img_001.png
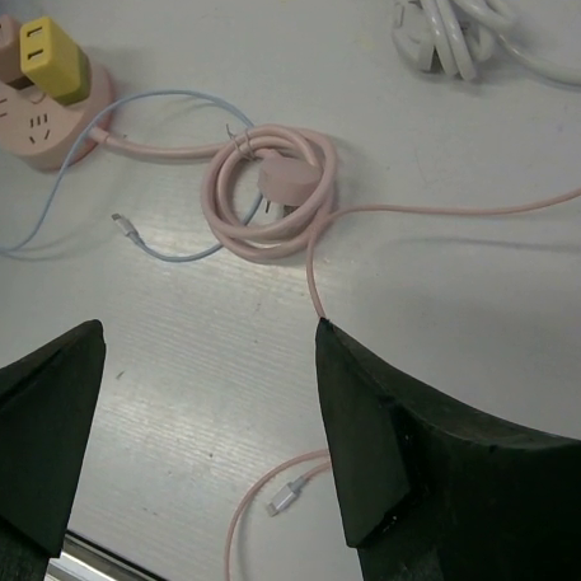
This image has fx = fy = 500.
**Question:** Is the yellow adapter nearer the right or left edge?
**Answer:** left

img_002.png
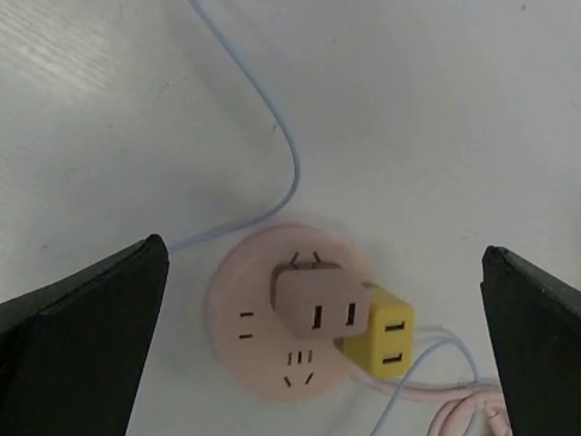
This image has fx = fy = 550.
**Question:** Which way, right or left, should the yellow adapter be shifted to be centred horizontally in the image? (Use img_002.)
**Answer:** left

